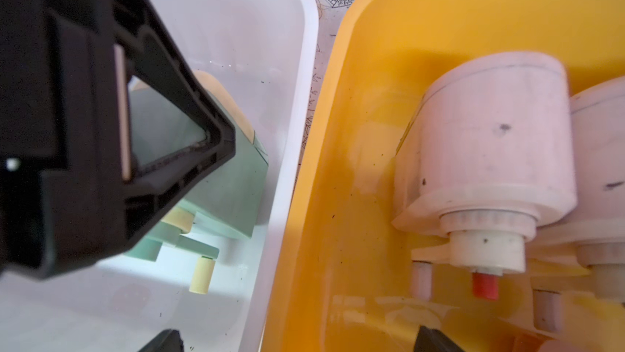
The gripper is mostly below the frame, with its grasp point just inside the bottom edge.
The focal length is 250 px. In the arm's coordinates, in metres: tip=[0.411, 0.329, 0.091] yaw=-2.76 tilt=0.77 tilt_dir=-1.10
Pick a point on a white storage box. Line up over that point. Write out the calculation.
White storage box: at (107, 309)
Where the gripper would land: (302, 336)
Gap right in the image ~ -0.145 m
Gap up in the image ~ 0.004 m
Image right, in the arm's axes = (cos(yaw), sin(yaw)) = (cos(-2.76), sin(-2.76)) = (-0.928, -0.372)
Image up, in the arm's axes = (-sin(yaw), cos(yaw)) = (0.372, -0.928)
Move = gap right * image right + gap up * image up = -0.145 * (-0.928, -0.372) + 0.004 * (0.372, -0.928) = (0.136, 0.050) m
New position = tip + move = (0.411, 0.329) + (0.136, 0.050) = (0.547, 0.379) m
Distance to move = sqrt(0.136**2 + 0.050**2) = 0.145 m
Already lined up (within 0.02 m)? 0.145 >= 0.02, so no
